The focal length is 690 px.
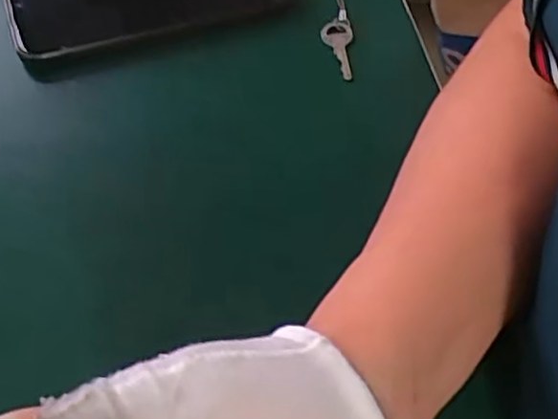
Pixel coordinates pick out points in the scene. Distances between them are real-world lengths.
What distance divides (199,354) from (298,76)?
217 mm

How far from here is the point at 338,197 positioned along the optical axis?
0.38 m

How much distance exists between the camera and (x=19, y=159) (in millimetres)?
352

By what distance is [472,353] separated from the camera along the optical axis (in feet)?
0.90

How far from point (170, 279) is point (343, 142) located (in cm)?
12.1

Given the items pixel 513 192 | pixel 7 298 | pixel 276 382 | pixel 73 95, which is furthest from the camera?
pixel 73 95

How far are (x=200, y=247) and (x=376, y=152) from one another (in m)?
0.11

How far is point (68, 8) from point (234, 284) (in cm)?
18.3

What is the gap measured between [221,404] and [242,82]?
0.733 feet

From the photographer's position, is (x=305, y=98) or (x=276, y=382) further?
(x=305, y=98)

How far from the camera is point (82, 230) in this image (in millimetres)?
352

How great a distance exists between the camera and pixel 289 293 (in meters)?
0.36

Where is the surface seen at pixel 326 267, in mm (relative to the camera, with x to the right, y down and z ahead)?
(25, 30, 362)

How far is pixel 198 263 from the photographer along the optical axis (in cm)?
36.6

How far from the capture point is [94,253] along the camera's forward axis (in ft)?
1.15

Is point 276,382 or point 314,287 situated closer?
point 276,382

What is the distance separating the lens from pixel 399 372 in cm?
24.2

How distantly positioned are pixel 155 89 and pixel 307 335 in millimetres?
197

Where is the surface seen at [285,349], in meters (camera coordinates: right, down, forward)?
(0.002, 0.046, 0.227)

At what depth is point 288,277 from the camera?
36.2cm

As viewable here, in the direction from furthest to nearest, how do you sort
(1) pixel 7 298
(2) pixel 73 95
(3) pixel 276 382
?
(2) pixel 73 95 → (1) pixel 7 298 → (3) pixel 276 382

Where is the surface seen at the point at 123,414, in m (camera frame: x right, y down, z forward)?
(-0.044, 0.059, 0.197)
